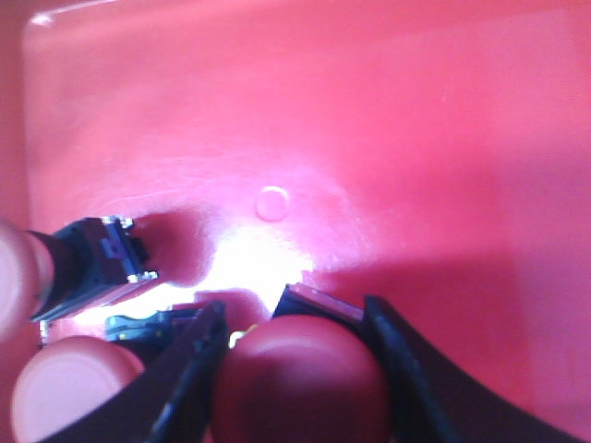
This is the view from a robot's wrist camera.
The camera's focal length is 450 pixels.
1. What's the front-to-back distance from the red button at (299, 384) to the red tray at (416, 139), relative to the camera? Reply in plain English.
How much farther the red tray at (416, 139) is than the red button at (299, 384) from the camera: 9.9 cm.
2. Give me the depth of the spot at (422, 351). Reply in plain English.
As far as I can tell, the spot at (422, 351) is 8.6 cm from the camera.
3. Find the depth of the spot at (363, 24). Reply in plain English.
The distance between the lens and the spot at (363, 24) is 19.4 cm.
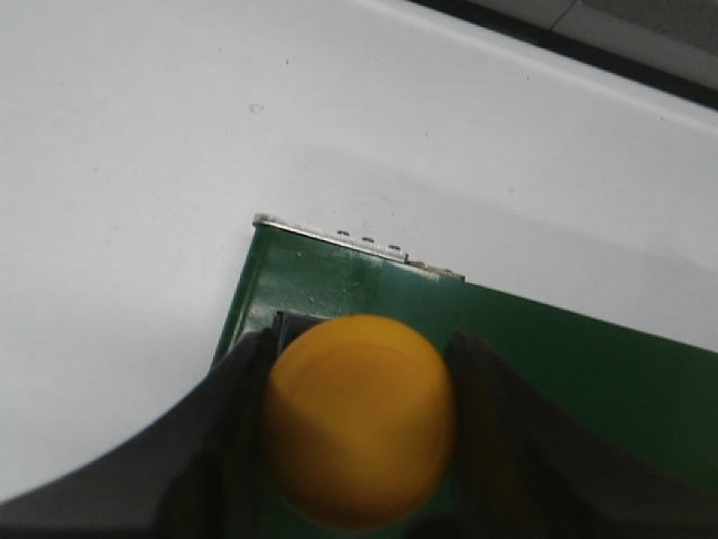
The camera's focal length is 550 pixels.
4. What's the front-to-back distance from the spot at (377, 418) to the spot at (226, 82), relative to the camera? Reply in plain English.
How much farther the spot at (226, 82) is than the spot at (377, 418) from the camera: 25.3 cm.
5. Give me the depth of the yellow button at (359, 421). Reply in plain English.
As far as I can tell, the yellow button at (359, 421) is 10.4 cm from the camera.
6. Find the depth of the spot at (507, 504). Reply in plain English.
The distance between the lens and the spot at (507, 504) is 8.6 cm.
